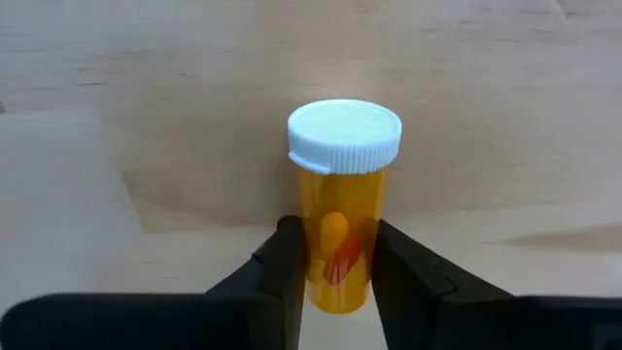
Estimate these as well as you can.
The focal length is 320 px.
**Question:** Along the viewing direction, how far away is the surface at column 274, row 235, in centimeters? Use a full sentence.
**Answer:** From where the picture was taken, the surface at column 274, row 235 is about 8.8 cm away.

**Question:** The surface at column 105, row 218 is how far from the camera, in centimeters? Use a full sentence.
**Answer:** The surface at column 105, row 218 is at a depth of 11.4 cm.

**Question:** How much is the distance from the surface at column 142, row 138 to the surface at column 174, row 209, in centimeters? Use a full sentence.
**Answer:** The Euclidean distance from the surface at column 142, row 138 to the surface at column 174, row 209 measures 2.8 cm.

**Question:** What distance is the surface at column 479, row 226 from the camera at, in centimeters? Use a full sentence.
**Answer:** Seen from the camera, the surface at column 479, row 226 lies at a depth of 12.3 cm.

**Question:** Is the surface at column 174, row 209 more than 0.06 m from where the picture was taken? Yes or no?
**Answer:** Yes

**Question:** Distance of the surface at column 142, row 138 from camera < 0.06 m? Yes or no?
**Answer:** No

